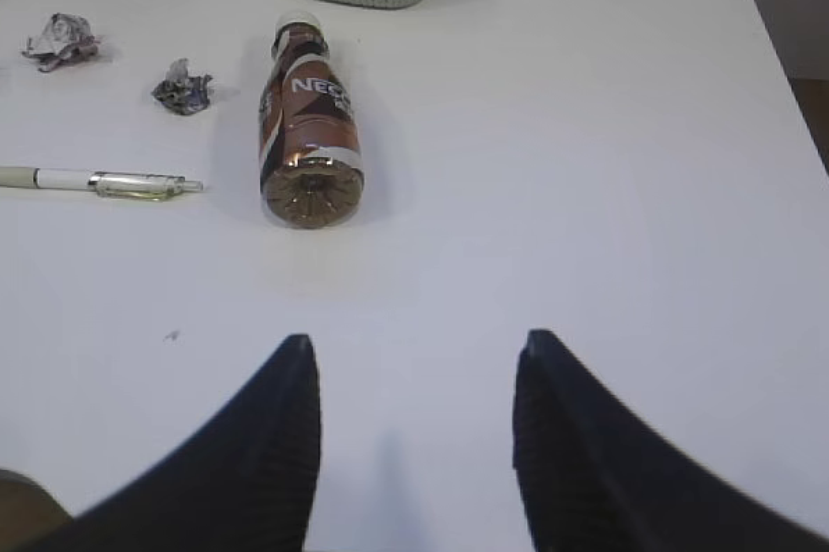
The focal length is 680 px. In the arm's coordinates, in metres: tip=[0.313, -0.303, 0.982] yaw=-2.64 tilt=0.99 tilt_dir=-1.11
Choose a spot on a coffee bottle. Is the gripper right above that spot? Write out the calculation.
Coffee bottle: pixel (312, 168)
Spot straight below the gripper: (383, 526)
Gap right in the picture: about -0.040 m
Gap up in the picture: about 0.170 m
Picture right, in the arm's axes = (cos(yaw), sin(yaw)) = (cos(-2.64), sin(-2.64)) = (-0.877, -0.481)
Picture up, in the arm's axes = (-sin(yaw), cos(yaw)) = (0.481, -0.877)
Move = gap right * picture right + gap up * picture up = -0.040 * (-0.877, -0.481) + 0.170 * (0.481, -0.877) = (0.117, -0.130) m
Target = tip + move = (0.313, -0.303) + (0.117, -0.130) = (0.430, -0.433) m
Length of the move = sqrt(0.117^2 + (-0.130)^2) = 0.175 m
Lined up (within 0.02 m)? 0.175 >= 0.02, so no
